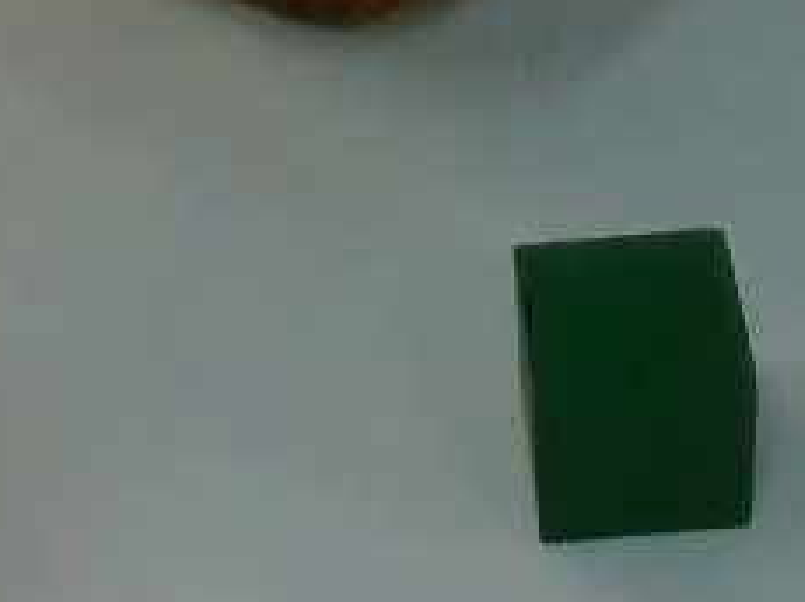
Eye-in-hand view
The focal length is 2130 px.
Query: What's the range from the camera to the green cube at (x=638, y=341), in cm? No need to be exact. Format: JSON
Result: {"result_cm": 46}
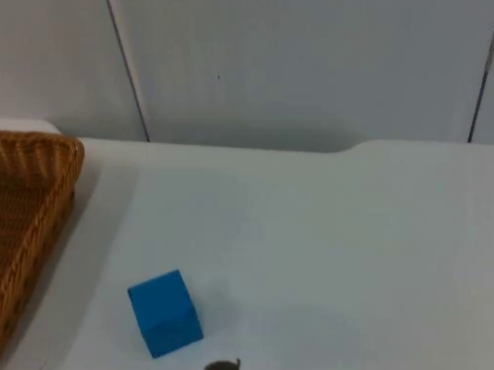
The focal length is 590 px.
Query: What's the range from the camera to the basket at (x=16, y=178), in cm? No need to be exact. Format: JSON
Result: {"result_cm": 68}
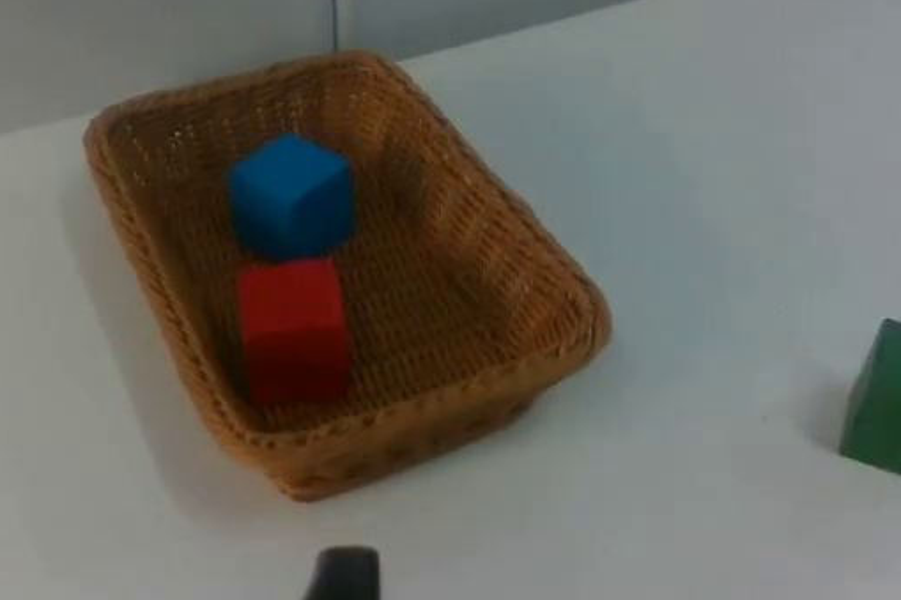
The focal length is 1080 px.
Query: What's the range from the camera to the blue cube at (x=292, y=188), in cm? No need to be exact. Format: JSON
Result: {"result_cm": 58}
